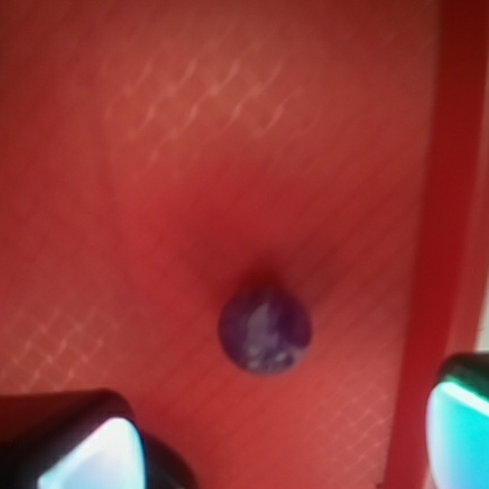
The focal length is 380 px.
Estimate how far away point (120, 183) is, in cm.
11.3
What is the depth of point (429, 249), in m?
0.123
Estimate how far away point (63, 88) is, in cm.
10.4
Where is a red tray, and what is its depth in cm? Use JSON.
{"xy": [163, 153], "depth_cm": 11.2}
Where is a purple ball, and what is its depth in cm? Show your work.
Position in the image: (265, 328)
Endpoints: (233, 361), (295, 299)
Span in the image = √((295 − 233)² + (361 − 299)²) = 88 px
Actual span ≈ 2.5 cm
Distance from the camera = focal length × actual span ÷ span in the image = 380 × 2.5 ÷ 88 = 10.8 cm
